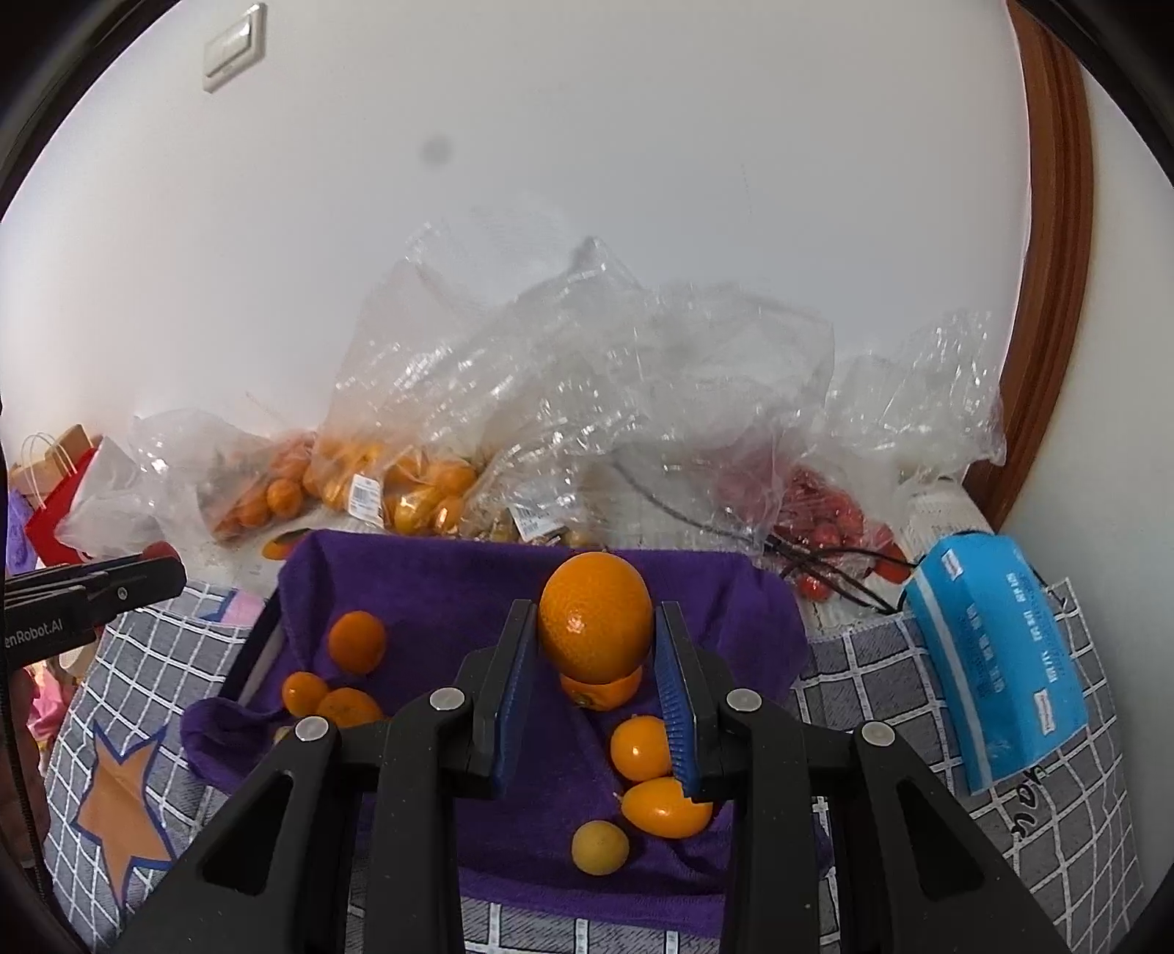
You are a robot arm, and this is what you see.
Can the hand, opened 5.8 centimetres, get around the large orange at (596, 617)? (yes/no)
yes
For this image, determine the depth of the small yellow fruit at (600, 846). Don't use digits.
sixteen centimetres
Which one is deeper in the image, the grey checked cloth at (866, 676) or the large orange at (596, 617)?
the grey checked cloth
